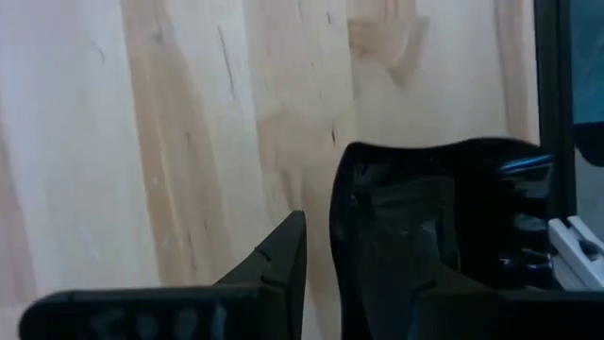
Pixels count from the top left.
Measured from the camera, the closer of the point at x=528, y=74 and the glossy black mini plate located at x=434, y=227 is the glossy black mini plate located at x=434, y=227.
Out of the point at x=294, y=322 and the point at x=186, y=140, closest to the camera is the point at x=294, y=322.
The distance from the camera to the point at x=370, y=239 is 8.4 cm.
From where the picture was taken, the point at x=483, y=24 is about 14.6 cm away.
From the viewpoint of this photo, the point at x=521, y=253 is 12.5 cm away.
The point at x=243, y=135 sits 12.8 cm from the camera.
